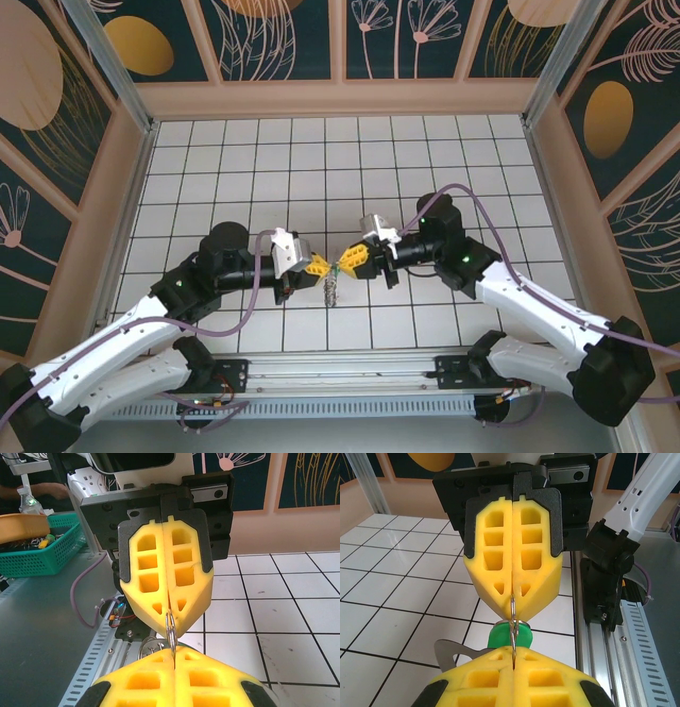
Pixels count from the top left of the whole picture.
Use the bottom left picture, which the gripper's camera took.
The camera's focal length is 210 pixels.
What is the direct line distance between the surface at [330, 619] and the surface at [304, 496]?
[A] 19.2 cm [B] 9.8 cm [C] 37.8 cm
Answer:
C
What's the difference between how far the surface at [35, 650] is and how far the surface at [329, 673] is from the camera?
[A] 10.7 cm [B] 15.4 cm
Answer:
A
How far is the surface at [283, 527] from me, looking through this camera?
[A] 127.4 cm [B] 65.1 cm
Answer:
B
